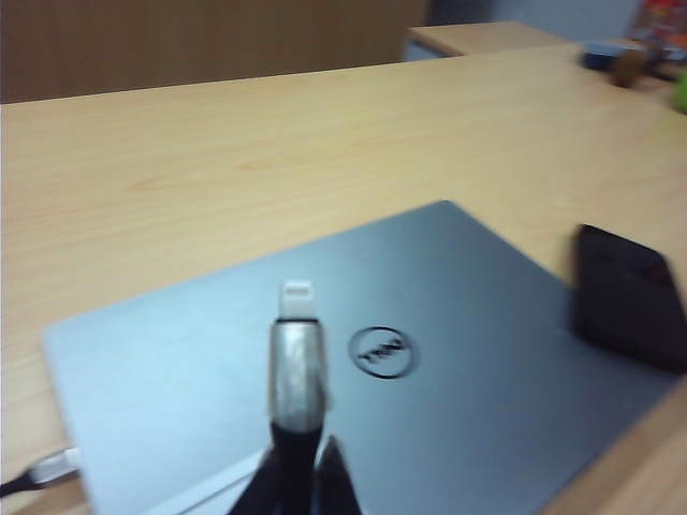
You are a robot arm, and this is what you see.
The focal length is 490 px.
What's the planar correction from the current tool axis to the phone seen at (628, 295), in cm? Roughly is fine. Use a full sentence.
To center the phone seen at (628, 295) on the tool axis, the gripper moves 21 centimetres to the right and 12 centimetres down.
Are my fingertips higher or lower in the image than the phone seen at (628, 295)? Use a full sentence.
In the image, the fingertips appear lower than the phone seen at (628, 295).
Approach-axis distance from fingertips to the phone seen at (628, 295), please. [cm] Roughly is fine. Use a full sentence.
Along the gripper's pointing direction, the phone seen at (628, 295) lies ahead of the fingertips by 24 centimetres.
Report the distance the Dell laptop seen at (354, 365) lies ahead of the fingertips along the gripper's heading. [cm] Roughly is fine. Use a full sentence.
The fingertips would draw level with the Dell laptop seen at (354, 365) after a forward move of 15 centimetres.
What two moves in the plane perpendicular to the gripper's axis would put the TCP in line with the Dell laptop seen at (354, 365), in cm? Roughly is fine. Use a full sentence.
The alignment correction needed for the Dell laptop seen at (354, 365) in the gripper frame is 1 centimetre to the right and 11 centimetres down.
